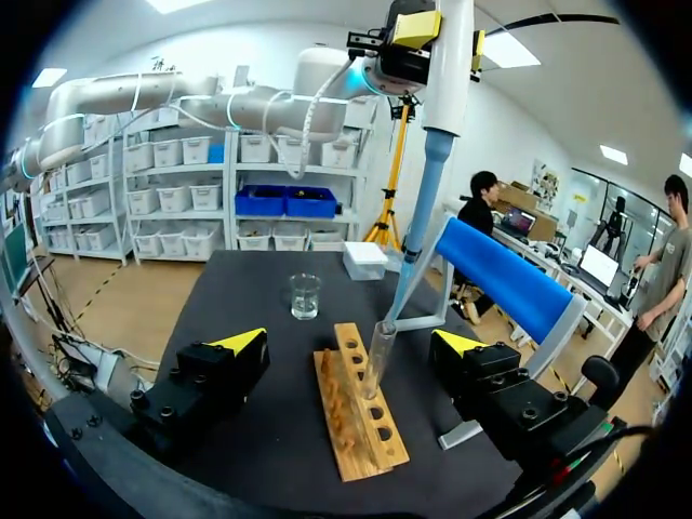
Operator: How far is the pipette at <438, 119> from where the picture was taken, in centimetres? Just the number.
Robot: 10
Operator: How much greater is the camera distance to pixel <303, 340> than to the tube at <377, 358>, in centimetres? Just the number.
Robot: 22
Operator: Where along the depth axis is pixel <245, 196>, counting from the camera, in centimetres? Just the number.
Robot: 180
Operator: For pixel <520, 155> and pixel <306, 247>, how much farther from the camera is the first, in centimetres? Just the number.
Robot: 57
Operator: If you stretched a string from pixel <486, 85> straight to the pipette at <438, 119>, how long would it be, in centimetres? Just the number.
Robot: 350
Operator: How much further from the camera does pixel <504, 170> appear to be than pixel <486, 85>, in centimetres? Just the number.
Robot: 65
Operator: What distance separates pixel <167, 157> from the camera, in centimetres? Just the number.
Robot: 135
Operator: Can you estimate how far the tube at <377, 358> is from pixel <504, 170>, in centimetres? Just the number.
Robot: 371
